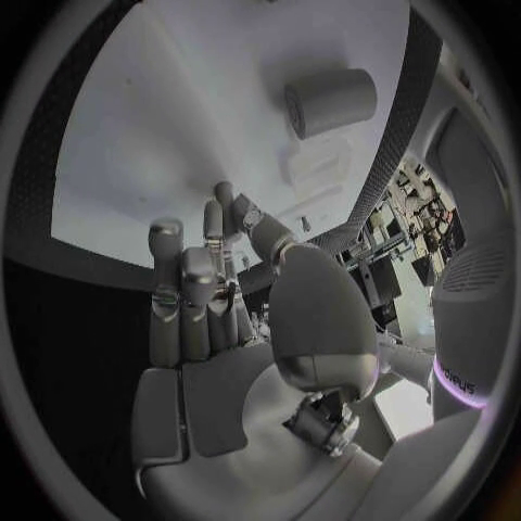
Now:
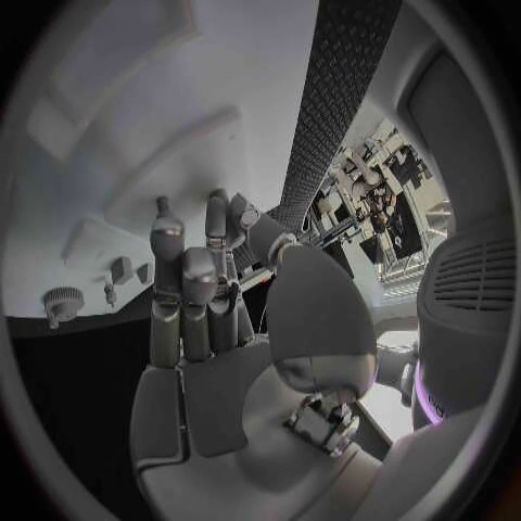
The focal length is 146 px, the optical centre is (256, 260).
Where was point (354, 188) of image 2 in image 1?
[407, 202]
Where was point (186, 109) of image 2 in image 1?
[326, 183]
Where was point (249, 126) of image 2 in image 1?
[343, 187]
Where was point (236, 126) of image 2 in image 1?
[339, 189]
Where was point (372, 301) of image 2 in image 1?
[417, 326]
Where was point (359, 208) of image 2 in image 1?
[413, 224]
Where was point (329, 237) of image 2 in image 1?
[380, 251]
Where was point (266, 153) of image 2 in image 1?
[346, 196]
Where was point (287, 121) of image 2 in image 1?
[358, 183]
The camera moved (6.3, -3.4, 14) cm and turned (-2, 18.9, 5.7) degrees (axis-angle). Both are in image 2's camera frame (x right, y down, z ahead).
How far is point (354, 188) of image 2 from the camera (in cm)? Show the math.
Same point in image 1: (407, 202)
Lens distortion: too large to triangulate
Depth by eye ≈ 208.0 cm
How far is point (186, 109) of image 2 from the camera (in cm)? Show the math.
Same point in image 1: (326, 183)
Lens distortion: too large to triangulate
Depth by eye ≈ 5.7 cm
